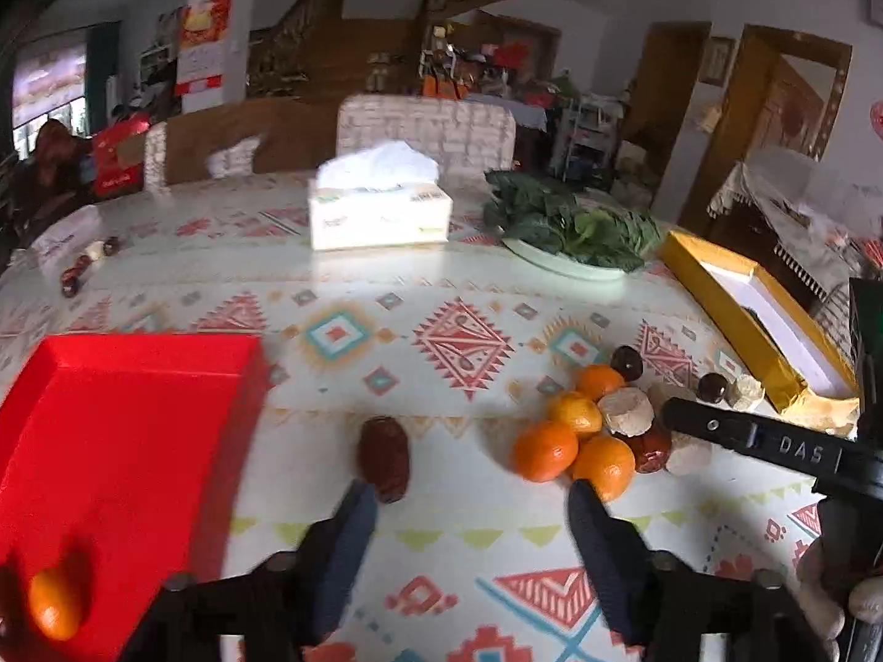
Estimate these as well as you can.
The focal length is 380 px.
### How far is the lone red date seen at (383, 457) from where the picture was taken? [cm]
The lone red date seen at (383, 457) sits about 17.5 cm away.

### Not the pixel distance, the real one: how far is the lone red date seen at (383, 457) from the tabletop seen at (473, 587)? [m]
I get 0.075 m.

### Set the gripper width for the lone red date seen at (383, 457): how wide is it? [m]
Just about 0.027 m.

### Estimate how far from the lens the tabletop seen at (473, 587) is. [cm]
Its depth is about 15.9 cm.

